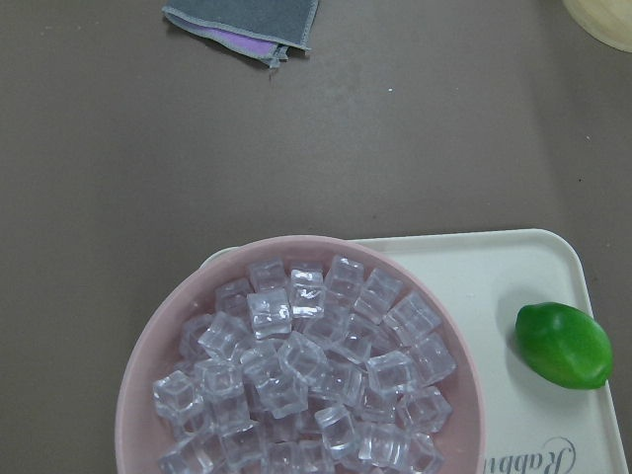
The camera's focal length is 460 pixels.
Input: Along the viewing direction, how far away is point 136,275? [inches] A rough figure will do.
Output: It's roughly 14 inches from the lens.
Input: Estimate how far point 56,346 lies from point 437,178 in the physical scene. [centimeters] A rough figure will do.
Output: ~33 centimeters
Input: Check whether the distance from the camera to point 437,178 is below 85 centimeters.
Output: yep
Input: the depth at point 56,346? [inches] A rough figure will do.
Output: The depth is 14 inches.
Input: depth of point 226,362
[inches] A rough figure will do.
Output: 11 inches, roughly.
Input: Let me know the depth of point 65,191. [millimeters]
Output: Point 65,191 sits about 377 millimeters away.
